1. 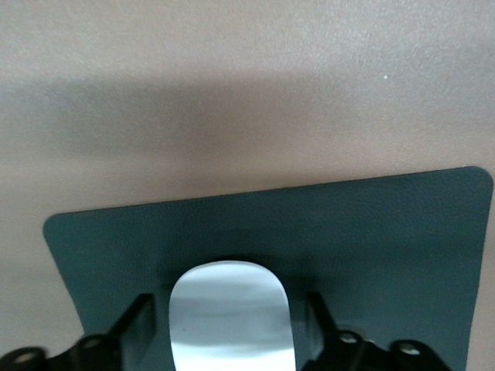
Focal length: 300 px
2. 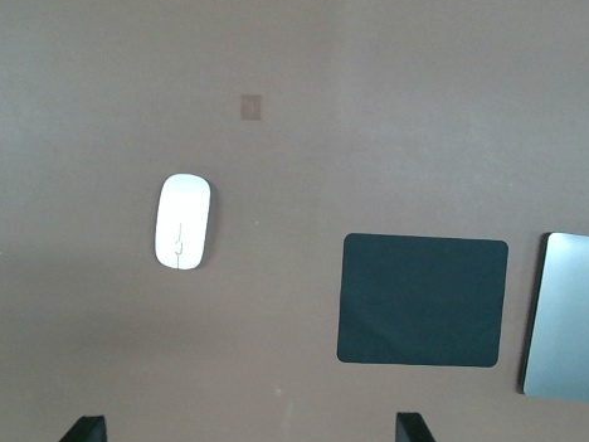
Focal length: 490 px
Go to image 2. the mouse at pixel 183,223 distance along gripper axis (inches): 16
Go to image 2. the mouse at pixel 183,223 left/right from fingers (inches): 4 to the left
